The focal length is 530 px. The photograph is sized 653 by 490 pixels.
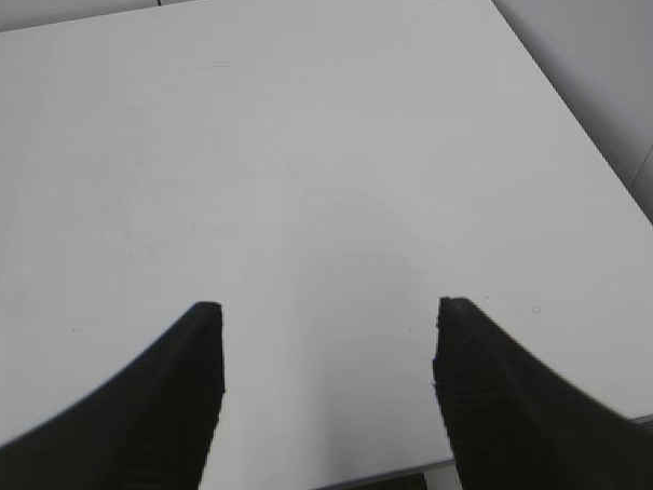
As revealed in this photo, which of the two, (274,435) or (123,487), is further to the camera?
(274,435)

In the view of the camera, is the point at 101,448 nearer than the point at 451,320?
Yes

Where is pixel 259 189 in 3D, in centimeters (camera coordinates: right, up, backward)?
(-5.9, 4.9, -46.8)

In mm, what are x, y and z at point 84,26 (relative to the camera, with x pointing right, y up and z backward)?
(-289, 262, -637)

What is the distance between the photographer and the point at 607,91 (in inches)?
18.75

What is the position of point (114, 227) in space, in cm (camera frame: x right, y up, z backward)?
(-18.0, 1.5, -45.6)

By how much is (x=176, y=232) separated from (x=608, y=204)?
35.6 centimetres

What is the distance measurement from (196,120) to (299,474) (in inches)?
13.70

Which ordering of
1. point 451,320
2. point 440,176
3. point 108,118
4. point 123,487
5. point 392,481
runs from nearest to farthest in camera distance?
point 123,487, point 451,320, point 392,481, point 440,176, point 108,118

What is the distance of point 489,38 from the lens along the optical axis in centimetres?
56.7

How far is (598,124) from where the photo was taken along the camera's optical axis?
498mm

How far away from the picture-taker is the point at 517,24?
595mm

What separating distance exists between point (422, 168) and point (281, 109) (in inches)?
6.27

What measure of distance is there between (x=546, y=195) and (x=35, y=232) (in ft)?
1.42

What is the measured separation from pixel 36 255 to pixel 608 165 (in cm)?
48.6

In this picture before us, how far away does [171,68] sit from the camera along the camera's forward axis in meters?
0.58

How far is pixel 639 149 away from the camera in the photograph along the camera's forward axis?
453 mm

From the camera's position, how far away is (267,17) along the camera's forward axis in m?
0.62

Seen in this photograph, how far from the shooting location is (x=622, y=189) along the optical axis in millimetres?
437

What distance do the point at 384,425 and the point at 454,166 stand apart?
234 mm

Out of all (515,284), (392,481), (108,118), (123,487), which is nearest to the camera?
(123,487)

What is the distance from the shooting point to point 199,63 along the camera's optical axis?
1.903 feet
